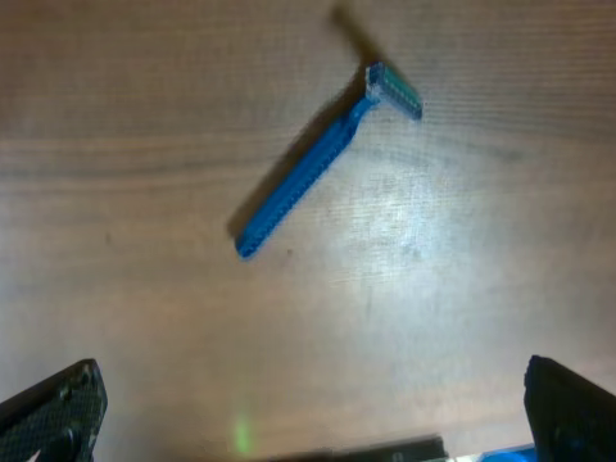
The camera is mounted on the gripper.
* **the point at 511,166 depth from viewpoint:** 0.223 m
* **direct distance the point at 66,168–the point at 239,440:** 0.274 m
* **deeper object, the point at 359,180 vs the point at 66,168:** the point at 359,180
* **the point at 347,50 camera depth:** 0.172 m
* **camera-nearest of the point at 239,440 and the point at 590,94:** the point at 590,94
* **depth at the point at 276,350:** 0.287 m
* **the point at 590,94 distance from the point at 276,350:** 0.235 m
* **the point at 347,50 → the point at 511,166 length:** 0.113 m
